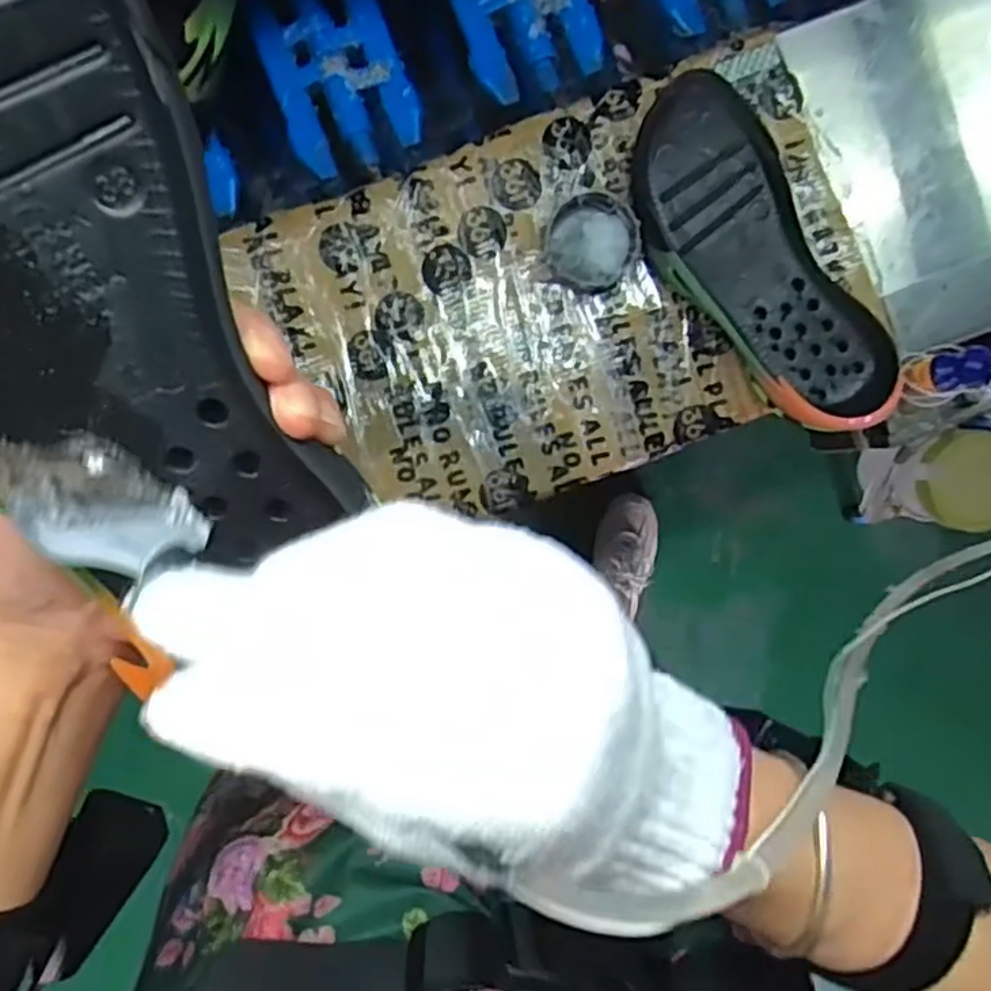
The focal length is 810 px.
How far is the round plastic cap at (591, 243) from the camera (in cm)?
54.0
